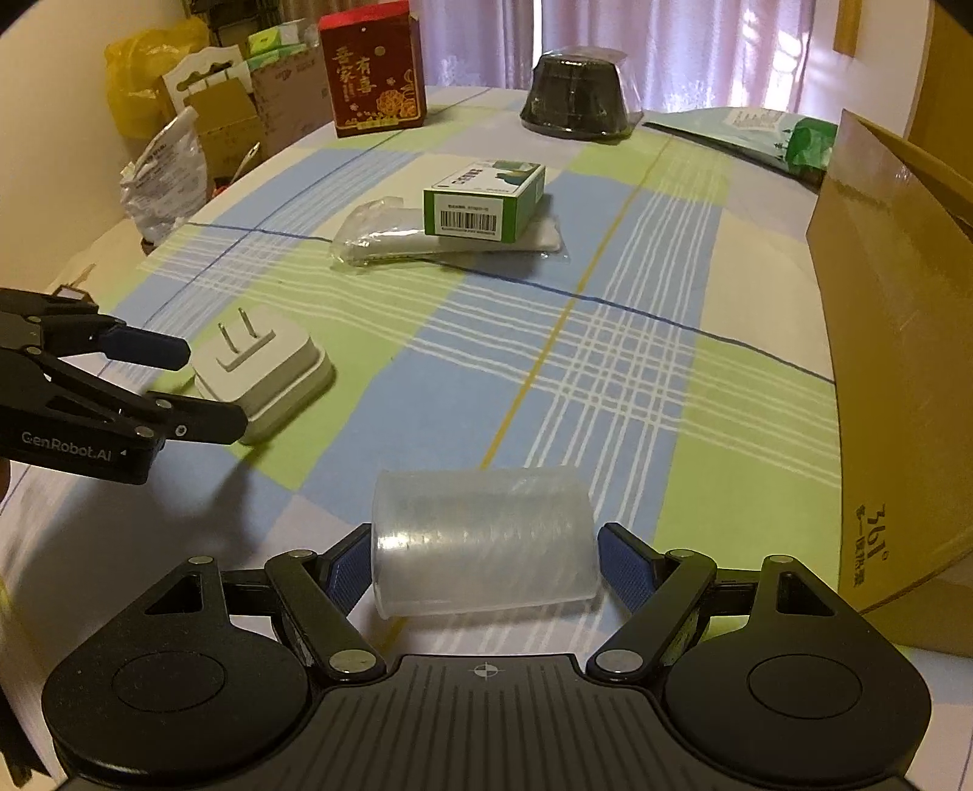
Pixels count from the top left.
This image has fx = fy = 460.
After turning the picture upside down, would the adapter end up nearer the bottom edge than the translucent plastic cup?
Answer: yes
Which way would a fan aimed from the adapter at the translucent plastic cup push the air, left or right as seen by the camera?
Answer: right
A pointer held at the translucent plastic cup should indicate the adapter. Which way in the image does it aim horizontally, right or left?
Answer: left
